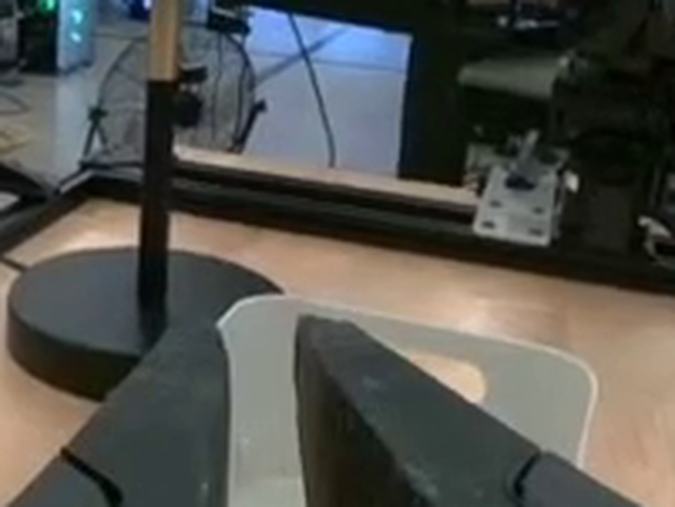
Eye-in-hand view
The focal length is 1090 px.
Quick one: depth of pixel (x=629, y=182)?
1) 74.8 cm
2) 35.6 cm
1) 74.8 cm
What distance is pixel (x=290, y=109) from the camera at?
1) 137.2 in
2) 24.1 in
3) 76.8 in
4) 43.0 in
1) 137.2 in
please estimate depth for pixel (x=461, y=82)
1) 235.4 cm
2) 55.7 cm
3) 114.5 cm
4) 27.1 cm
3) 114.5 cm
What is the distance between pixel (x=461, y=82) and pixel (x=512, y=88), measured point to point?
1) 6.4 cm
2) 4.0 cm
1) 6.4 cm
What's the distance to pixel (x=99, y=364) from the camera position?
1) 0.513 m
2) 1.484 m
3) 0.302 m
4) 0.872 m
1) 0.513 m
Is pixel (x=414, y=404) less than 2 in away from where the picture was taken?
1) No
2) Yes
1) No
